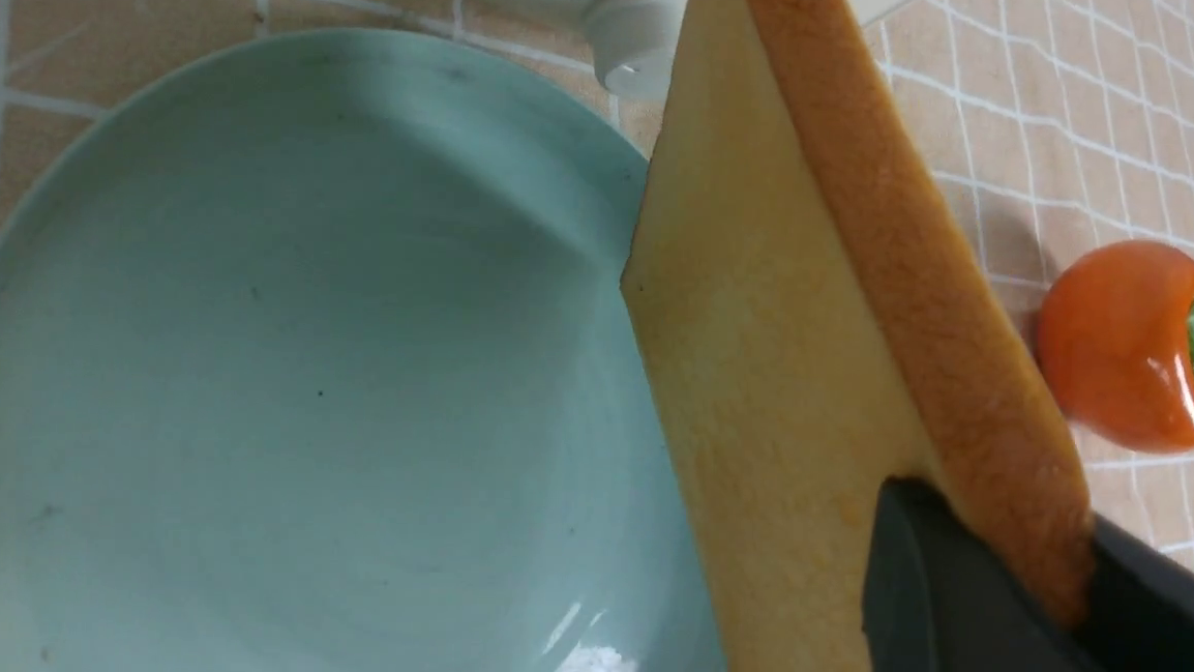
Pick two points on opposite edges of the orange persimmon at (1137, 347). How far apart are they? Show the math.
Physical size ~ 8.7 cm
Endpoints: (1097, 250), (1179, 450)
Size in the image = sqrt((1179 - 1097)**2 + (450 - 250)**2) = 216 px
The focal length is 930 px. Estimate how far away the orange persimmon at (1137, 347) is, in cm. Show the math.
Depth = focal length * physical size / size in the image = 930 * 8.7 / 216 = 37.5 cm
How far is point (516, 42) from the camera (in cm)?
25.0
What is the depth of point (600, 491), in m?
0.236
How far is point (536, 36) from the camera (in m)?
0.255
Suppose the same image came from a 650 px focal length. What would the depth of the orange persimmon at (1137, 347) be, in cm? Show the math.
Depth = focal length * physical size / size in the image = 650 * 8.7 / 216 = 26.2 cm
